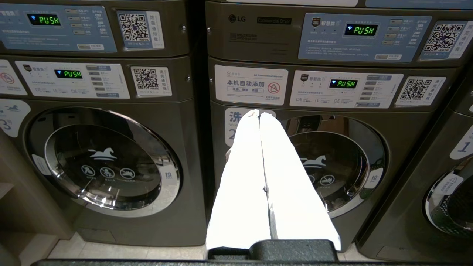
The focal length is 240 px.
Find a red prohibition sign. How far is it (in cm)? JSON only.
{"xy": [273, 87], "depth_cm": 66.9}
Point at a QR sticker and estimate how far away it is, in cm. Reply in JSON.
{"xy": [445, 32], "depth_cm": 56.4}
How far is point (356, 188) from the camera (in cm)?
92.9
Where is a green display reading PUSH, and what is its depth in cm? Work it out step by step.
Pixel: (41, 19)
Opposite edges: (28, 19), (58, 20)
Span in pixels = sqrt((58 - 28)**2 + (20 - 19)**2) = 30 px
True span ~ 7.2 cm
Distance from the camera = focal length * true span / span in pixels = 240 * 7.2 / 30 = 57.6 cm
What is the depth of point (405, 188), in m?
0.923
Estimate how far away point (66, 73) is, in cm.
67.3
